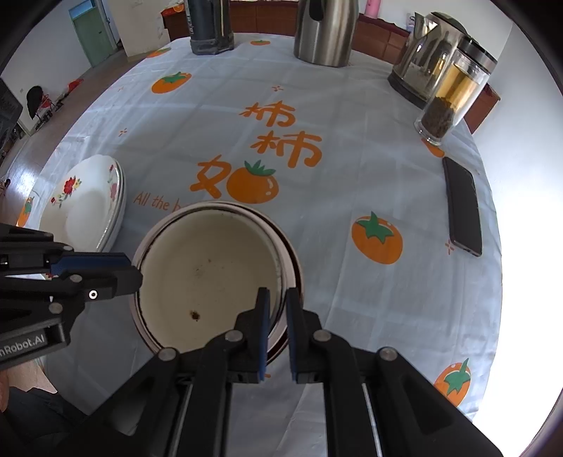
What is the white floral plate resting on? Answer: The white floral plate is on the table covered with a printed cloth.
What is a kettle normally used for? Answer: Boiling water
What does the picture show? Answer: A robot gripper reaches toward a round, pale dish on a table covered with a grey cloth printed with orange fruit, with plates, metal containers and a dark phone-like object around it.
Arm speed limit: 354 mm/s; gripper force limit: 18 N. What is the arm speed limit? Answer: 354 mm/s
Tell me the distance from the viewpoint to the surface at (375, 161). Measure in centimeters. Number only. Answer: 24.8
